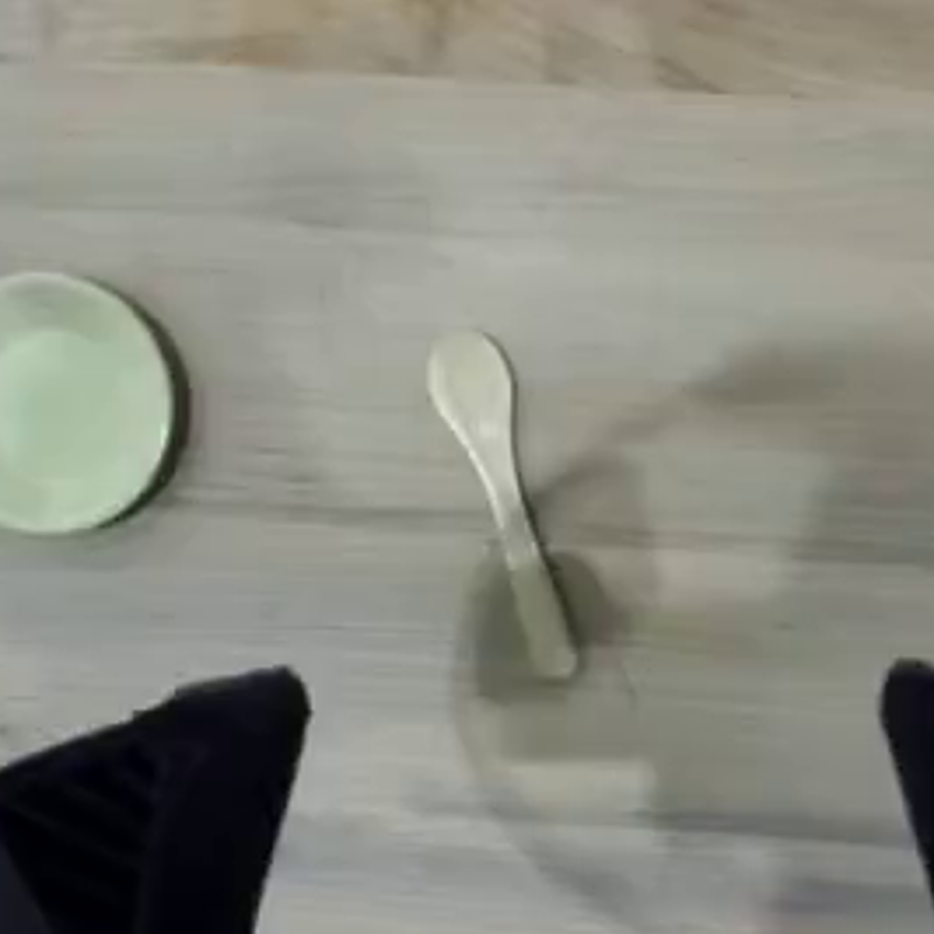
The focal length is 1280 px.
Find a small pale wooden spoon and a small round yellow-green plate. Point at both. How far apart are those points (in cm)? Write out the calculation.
Small pale wooden spoon: pixel (470, 376), depth ≈ 39.1 cm
Small round yellow-green plate: pixel (50, 400), depth ≈ 39.7 cm
Gap across the image ≈ 13.1 cm
Depth gap = 39.7 - 39.1 = 0.6 cm
Distance = √(gap across the image² + depth gap²) = √(13.1² + 0.6²) = 13.1 cm
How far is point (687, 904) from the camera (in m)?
0.41
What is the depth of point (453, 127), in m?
0.39
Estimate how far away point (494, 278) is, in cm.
39.0
